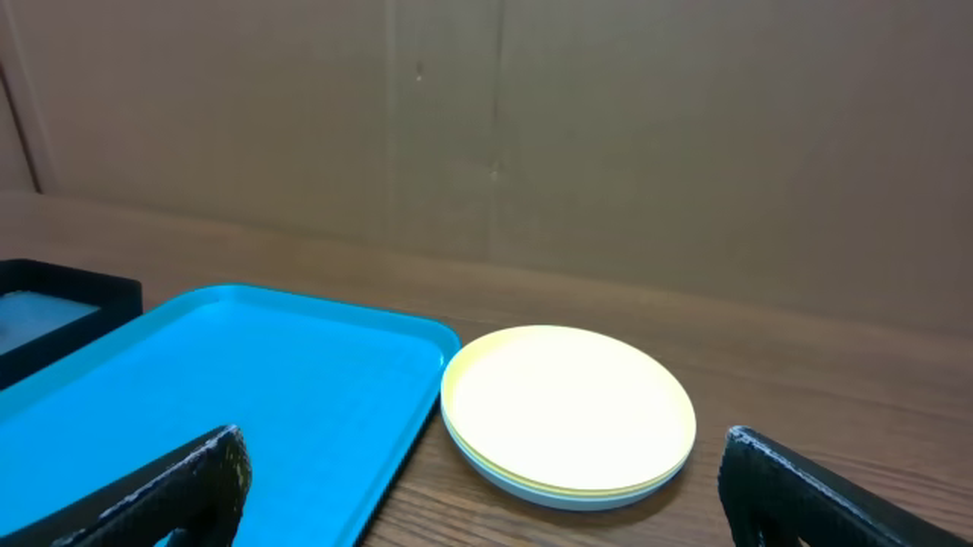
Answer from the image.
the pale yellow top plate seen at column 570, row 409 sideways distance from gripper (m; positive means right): 0.07
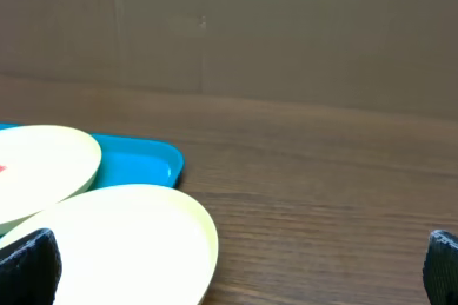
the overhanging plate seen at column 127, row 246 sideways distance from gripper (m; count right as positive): -0.10
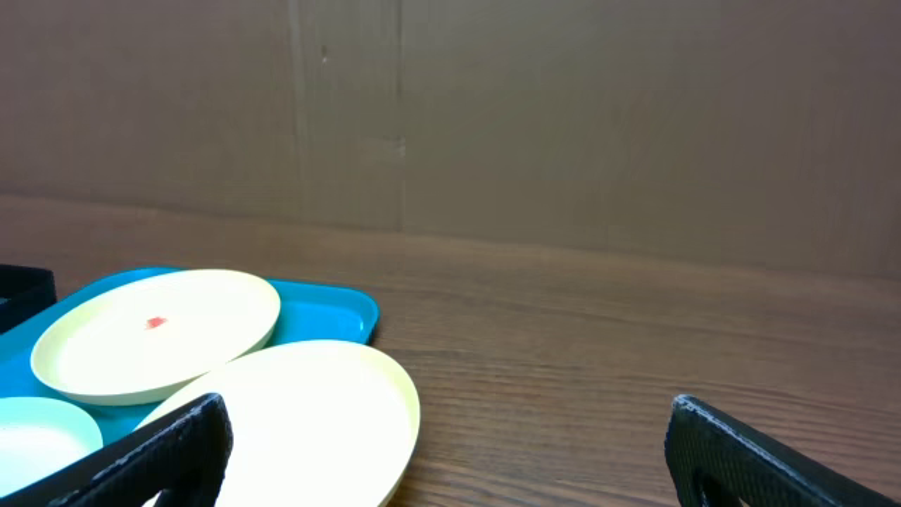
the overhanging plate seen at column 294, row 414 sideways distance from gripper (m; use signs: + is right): -0.11
